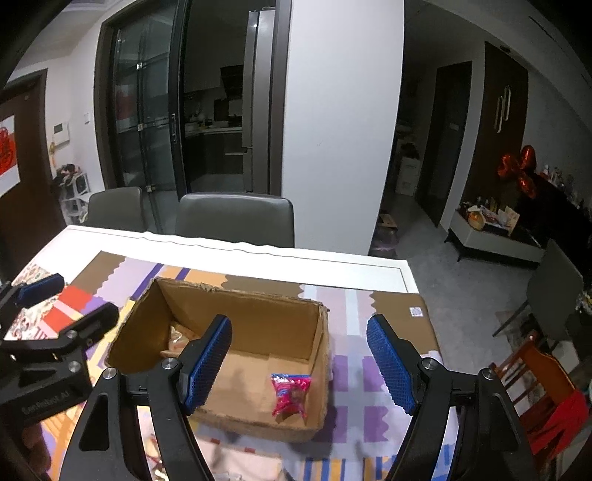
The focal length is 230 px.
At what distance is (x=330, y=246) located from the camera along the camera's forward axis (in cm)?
149.7

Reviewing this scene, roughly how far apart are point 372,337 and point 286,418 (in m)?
0.25

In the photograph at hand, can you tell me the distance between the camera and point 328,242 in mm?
1476

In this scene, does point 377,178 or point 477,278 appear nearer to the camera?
point 377,178

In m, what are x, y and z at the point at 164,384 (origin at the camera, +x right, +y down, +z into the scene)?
(-0.048, 0.046, 0.060)

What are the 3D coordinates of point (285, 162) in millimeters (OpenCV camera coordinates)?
(-77, -514, 1196)

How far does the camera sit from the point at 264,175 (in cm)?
137.3

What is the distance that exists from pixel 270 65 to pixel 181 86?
0.63 meters

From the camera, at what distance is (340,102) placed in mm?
967

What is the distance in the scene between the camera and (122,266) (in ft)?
1.63

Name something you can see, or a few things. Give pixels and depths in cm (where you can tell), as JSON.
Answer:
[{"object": "pink-red snack packet", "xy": [290, 394], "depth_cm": 26.6}, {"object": "orange-red chair", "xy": [543, 392]}]

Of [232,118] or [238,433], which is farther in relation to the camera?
[232,118]

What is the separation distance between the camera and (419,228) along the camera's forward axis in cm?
232.2

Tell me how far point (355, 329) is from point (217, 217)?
48.1 cm

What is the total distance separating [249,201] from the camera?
2.027ft

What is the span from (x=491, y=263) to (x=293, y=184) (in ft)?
7.55

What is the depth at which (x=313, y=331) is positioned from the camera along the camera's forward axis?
0.953 feet

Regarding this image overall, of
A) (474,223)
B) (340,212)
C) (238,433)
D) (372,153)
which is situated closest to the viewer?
(238,433)
